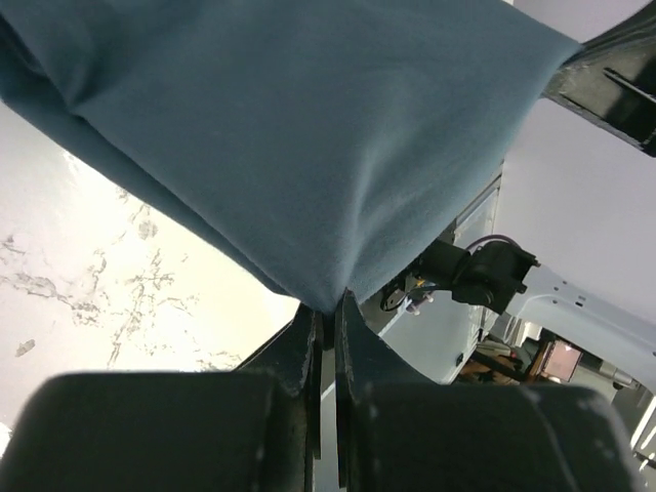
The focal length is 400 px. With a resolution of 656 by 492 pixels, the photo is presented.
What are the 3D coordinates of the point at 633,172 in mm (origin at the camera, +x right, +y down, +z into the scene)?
(486, -121, 644)

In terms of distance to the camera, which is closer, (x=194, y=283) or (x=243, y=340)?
(x=194, y=283)

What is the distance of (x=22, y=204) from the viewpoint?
20.1 cm

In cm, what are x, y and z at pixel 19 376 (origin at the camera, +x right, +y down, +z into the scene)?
(-18.0, 7.4, 22.8)

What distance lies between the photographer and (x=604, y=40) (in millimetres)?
211

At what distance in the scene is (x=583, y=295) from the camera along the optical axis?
0.484m

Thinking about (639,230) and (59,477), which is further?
(639,230)

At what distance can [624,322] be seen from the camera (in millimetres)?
456

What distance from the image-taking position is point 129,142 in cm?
16.8

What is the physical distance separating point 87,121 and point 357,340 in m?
0.154

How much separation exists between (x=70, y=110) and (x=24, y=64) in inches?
1.01

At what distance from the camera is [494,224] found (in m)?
0.856

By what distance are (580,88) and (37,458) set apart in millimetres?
264

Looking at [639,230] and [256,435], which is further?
[639,230]

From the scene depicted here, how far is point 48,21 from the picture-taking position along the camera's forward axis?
0.556 ft

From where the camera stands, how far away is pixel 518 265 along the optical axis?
1.675ft

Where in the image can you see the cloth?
[309,134]

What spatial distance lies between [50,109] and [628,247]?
2.741 feet
